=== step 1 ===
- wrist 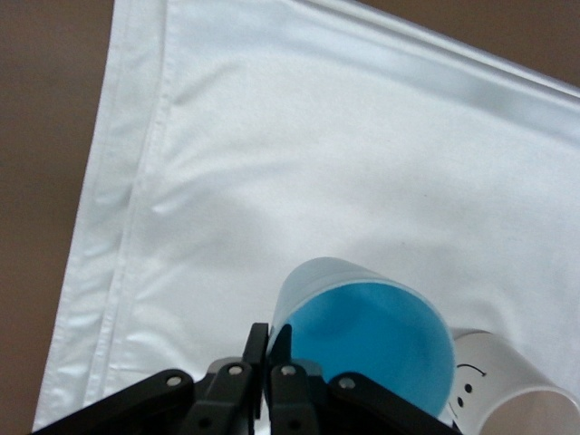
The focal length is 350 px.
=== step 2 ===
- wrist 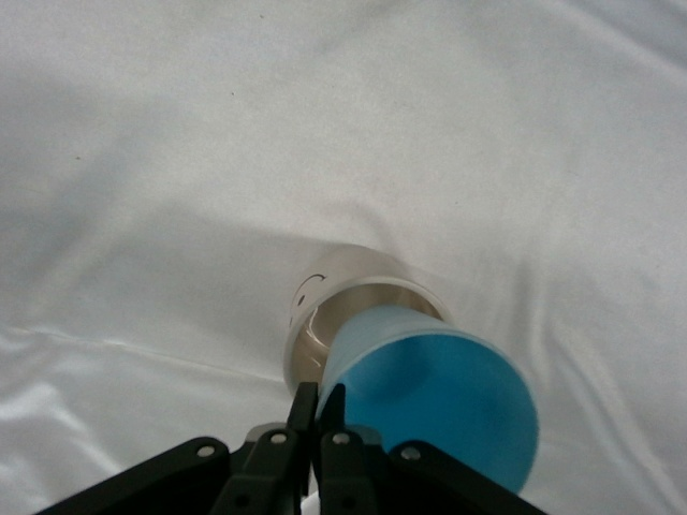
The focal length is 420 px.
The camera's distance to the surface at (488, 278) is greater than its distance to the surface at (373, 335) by one hundred twenty-five millimetres.
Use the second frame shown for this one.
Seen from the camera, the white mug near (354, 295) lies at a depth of two hundred eighty-one millimetres.
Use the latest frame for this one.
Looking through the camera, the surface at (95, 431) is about two hundred ninety-seven millimetres away.
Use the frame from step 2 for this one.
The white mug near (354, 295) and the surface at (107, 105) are one hundred ninety-one millimetres apart.
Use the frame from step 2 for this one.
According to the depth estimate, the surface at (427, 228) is two hundred ninety millimetres from the camera.
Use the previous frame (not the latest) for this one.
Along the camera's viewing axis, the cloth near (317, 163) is two hundred ninety-eight millimetres out.
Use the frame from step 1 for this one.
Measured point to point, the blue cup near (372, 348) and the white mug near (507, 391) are one hundred seventy-three millimetres apart.
